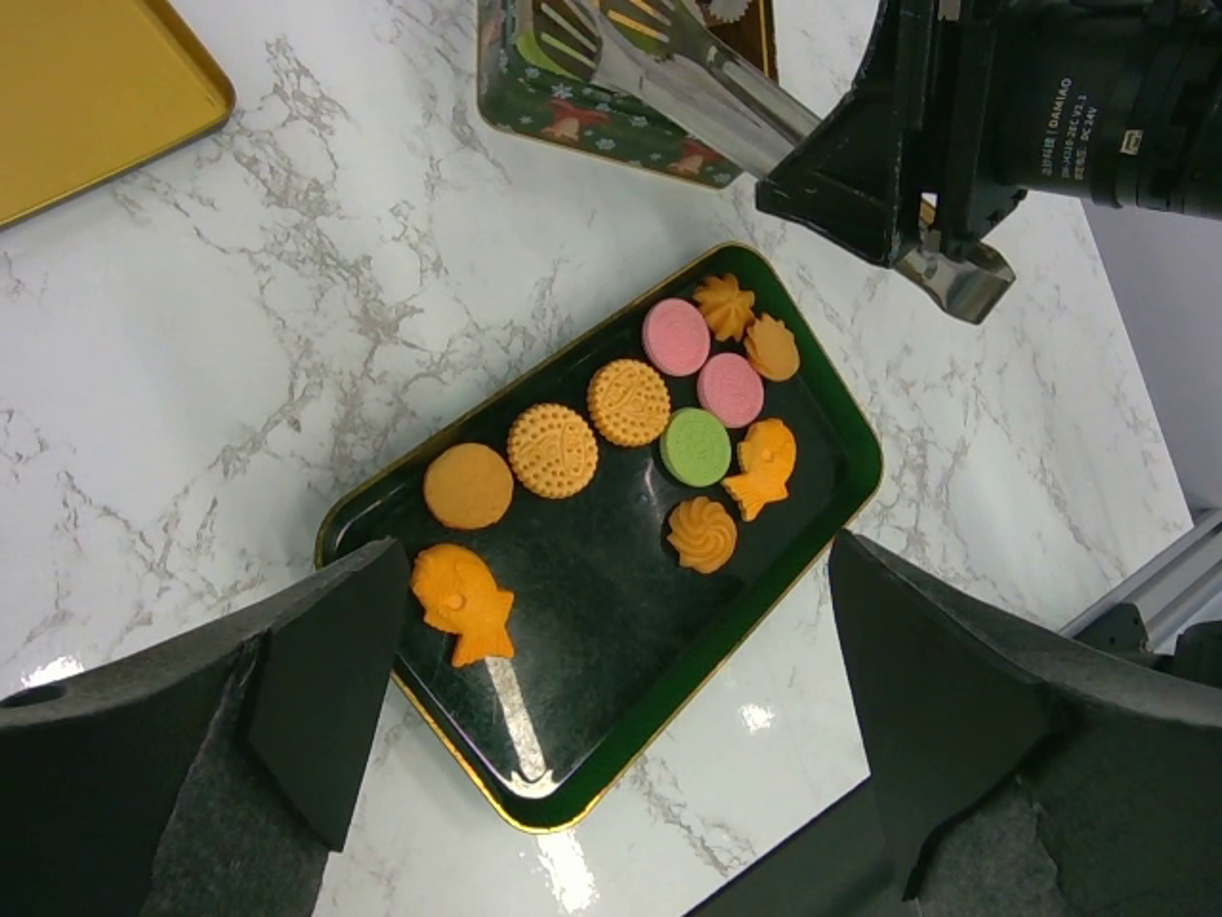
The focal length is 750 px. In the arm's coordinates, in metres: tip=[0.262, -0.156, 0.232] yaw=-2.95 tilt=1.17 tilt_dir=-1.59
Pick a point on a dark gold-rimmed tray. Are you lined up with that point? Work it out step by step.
Dark gold-rimmed tray: pixel (575, 767)
Spot straight below the gripper: (398, 605)
Gap right in the picture ≈ 0.090 m
Gap up in the picture ≈ -0.077 m
Picture right, in the arm's axes = (cos(yaw), sin(yaw)) = (cos(-2.95), sin(-2.95)) = (-0.982, -0.190)
Picture up, in the arm's axes = (-sin(yaw), cos(yaw)) = (0.190, -0.982)
Move = gap right * picture right + gap up * picture up = 0.090 * (-0.982, -0.190) + (-0.077) * (0.190, -0.982) = (-0.103, 0.059) m
New position = tip + move = (0.262, -0.156) + (-0.103, 0.059) = (0.159, -0.097) m
Length of the move = sqrt((-0.103)^2 + 0.059^2) = 0.119 m
Lined up (within 0.02 m)? 0.119 >= 0.02, so no
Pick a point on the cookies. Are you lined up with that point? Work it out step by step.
Cookies: pixel (629, 402)
Spot straight below the gripper: (398, 605)
Gap right in the picture ≈ 0.111 m
Gap up in the picture ≈ 0.109 m
Picture right, in the arm's axes = (cos(yaw), sin(yaw)) = (cos(-2.95), sin(-2.95)) = (-0.982, -0.190)
Picture up, in the arm's axes = (-sin(yaw), cos(yaw)) = (0.190, -0.982)
Move = gap right * picture right + gap up * picture up = 0.111 * (-0.982, -0.190) + 0.109 * (0.190, -0.982) = (-0.088, -0.128) m
New position = tip + move = (0.262, -0.156) + (-0.088, -0.128) = (0.174, -0.284) m
Length of the move = sqrt((-0.088)^2 + (-0.128)^2) = 0.155 m
Lined up (within 0.02 m)? 0.155 >= 0.02, so no
